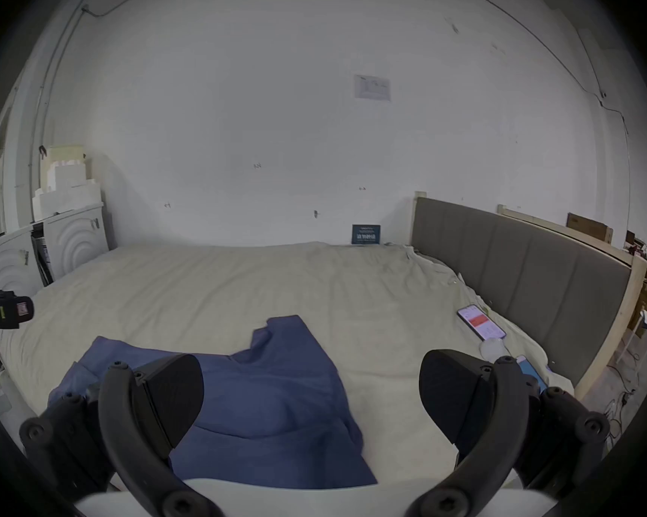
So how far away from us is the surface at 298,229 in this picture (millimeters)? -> 1249 mm.
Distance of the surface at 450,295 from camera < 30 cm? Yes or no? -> No.
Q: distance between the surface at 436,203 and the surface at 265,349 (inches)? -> 37.8 in.
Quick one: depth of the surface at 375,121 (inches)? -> 41.6 in.
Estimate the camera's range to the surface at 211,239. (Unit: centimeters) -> 122.7 cm.
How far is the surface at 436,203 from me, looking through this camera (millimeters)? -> 931 mm.
